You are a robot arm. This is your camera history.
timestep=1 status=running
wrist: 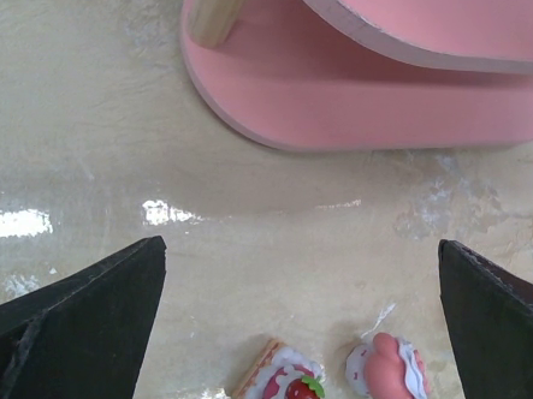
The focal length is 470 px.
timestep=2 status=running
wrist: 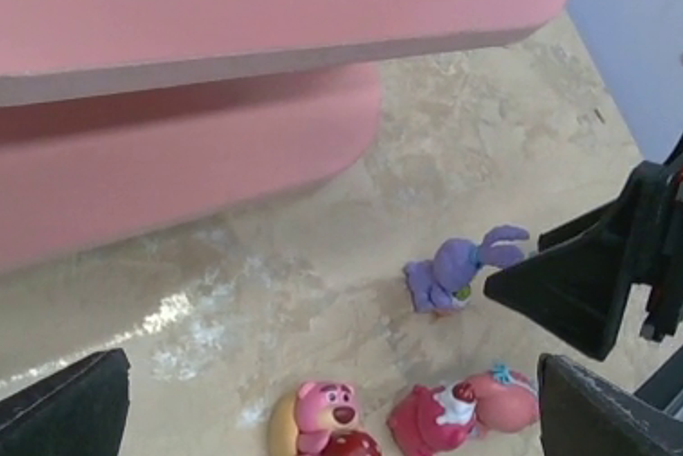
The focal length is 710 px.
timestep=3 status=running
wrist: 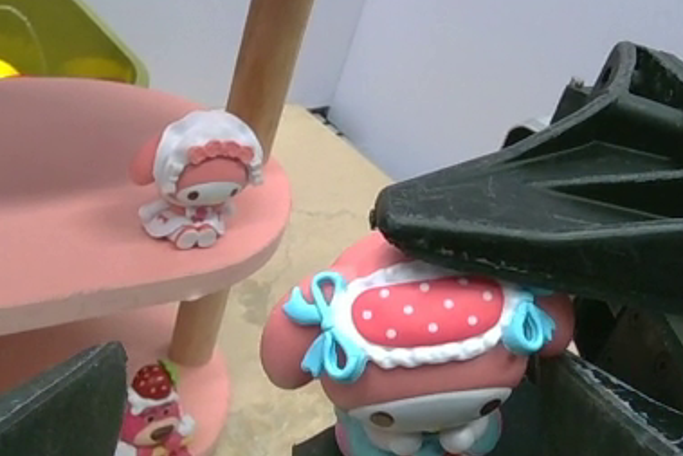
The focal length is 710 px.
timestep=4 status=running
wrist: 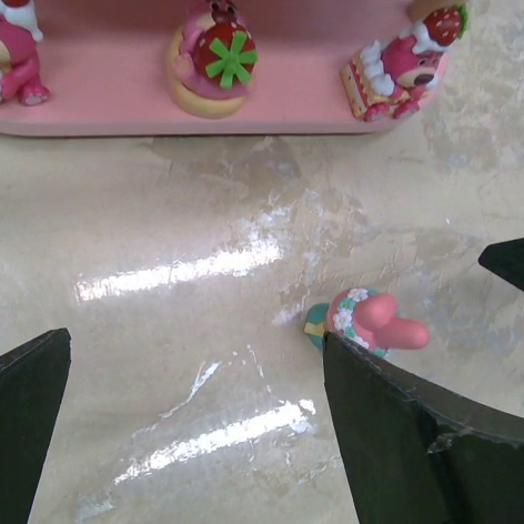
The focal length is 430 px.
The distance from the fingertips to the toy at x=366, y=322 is 12.2 cm.
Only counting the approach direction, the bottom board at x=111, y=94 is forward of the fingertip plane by 15.7 cm.
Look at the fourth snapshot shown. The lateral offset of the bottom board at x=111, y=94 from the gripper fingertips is 5.1 cm left.
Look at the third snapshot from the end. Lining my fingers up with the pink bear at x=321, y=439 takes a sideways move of 1.5 cm left.
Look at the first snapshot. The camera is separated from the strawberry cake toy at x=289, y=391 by 27.5 cm.
